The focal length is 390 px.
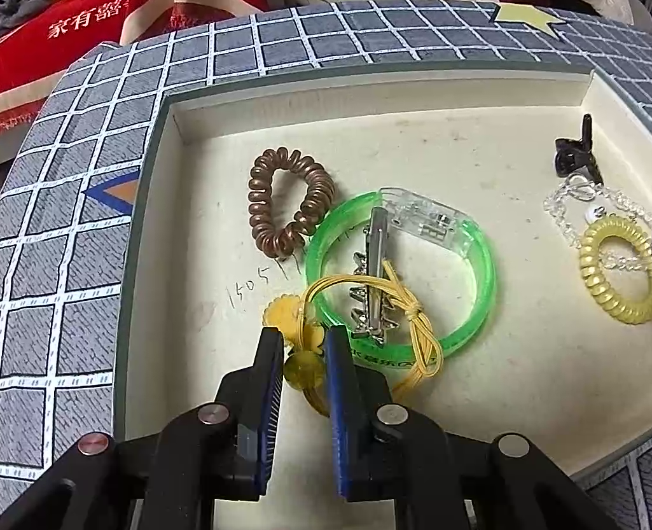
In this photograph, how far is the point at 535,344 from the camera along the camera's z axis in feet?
0.47

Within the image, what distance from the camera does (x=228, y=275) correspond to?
16.4cm

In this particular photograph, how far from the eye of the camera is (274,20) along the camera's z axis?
1.019 feet

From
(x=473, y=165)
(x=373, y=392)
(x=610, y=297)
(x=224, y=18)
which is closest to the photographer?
(x=373, y=392)

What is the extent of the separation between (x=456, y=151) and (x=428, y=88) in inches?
1.75

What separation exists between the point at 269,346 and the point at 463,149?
16.1 cm

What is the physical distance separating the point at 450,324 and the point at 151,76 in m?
0.29

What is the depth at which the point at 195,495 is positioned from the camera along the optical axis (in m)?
0.05

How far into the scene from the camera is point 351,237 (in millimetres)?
171

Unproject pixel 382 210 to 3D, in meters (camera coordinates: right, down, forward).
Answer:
(0.024, -0.023, 0.165)

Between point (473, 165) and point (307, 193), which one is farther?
point (473, 165)

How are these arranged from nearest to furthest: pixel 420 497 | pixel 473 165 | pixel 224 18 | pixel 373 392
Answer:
pixel 420 497 → pixel 373 392 → pixel 473 165 → pixel 224 18

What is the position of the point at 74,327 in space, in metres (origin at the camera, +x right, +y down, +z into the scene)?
(-0.116, 0.031, 0.154)

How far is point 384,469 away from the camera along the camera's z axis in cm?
6.7

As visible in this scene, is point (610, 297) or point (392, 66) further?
point (392, 66)

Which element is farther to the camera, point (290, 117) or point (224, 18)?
point (224, 18)

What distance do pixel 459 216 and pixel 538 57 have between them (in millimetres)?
240

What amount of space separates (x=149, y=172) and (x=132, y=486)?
13.9 cm

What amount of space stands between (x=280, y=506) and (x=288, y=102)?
19.7cm

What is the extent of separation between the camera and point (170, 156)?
18.6 centimetres

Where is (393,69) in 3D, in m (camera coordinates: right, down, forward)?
(0.040, -0.111, 0.202)

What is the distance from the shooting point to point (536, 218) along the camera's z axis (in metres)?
0.18

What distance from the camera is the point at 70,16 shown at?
0.67 m
